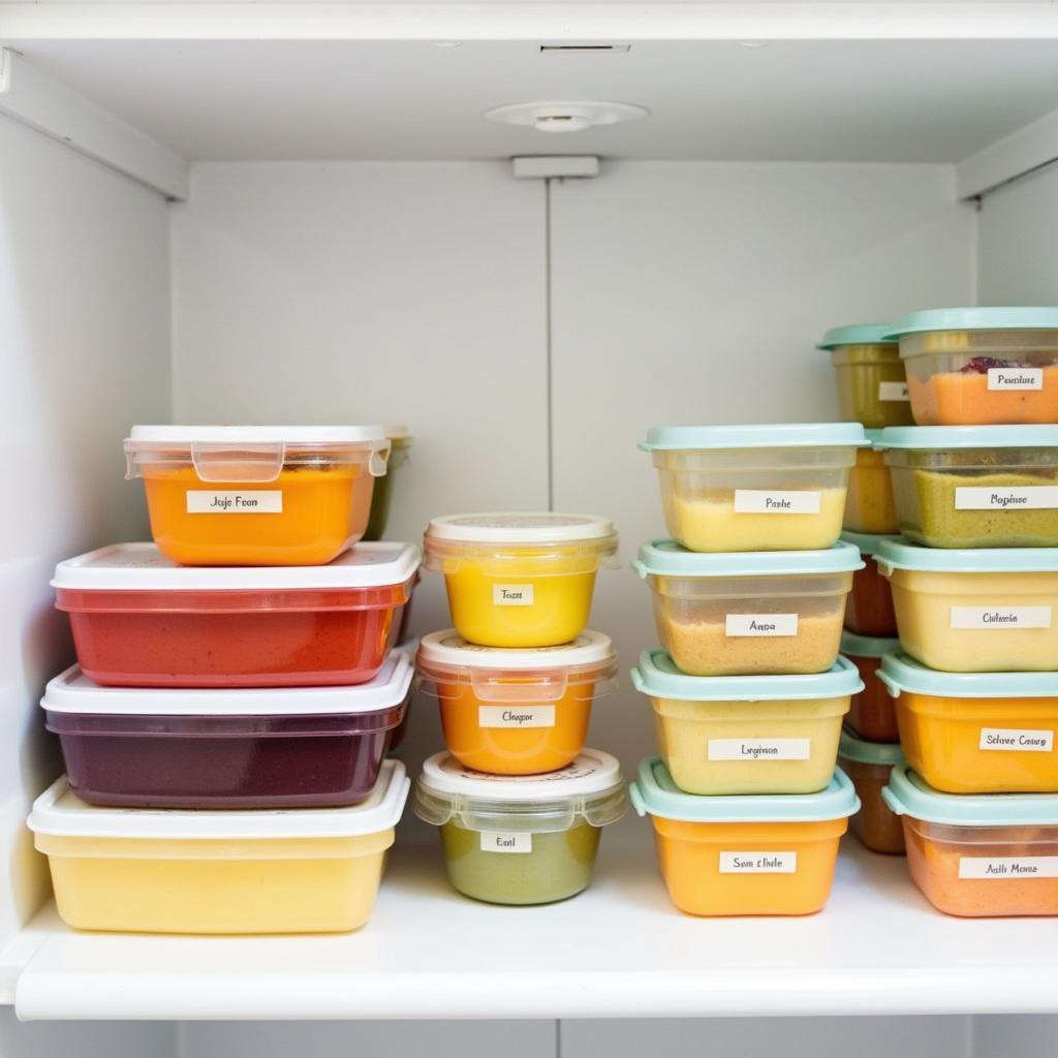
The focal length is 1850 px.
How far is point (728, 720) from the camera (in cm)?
91.1
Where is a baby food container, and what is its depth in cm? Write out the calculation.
Pixel: (219, 863)
Edges: (51, 869), (384, 856)
Span in the image = sqrt((384 - 51)^2 + (869 - 856)^2) = 333 px
Real span ≈ 16.1 cm
Distance = focal length * real span / span in the image = 1850 * 16.1 / 333 = 89.4 cm
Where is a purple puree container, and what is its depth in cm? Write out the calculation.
Pixel: (227, 742)
Edges: (62, 745), (393, 733)
Span in the image = sqrt((393 - 62)^2 + (745 - 733)^2) = 331 px
Real span ≈ 16.0 cm
Distance = focal length * real span / span in the image = 1850 * 16.0 / 331 = 89.4 cm
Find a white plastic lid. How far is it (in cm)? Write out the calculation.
Pixel: (221, 825)
Edges: (28, 821), (402, 811)
Span in the image = sqrt((402 - 28)^2 + (821 - 811)^2) = 374 px
Real span ≈ 17.9 cm
Distance = focal length * real span / span in the image = 1850 * 17.9 / 374 = 88.5 cm
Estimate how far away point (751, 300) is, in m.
1.086
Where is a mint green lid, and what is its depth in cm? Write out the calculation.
Pixel: (741, 805)
Edges: (628, 792), (857, 807)
Span in the image = sqrt((857 - 628)^2 + (807 - 792)^2) = 229 px
Real span ≈ 11.3 cm
Distance = focal length * real span / span in the image = 1850 * 11.3 / 229 = 91.3 cm
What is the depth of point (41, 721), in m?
0.917
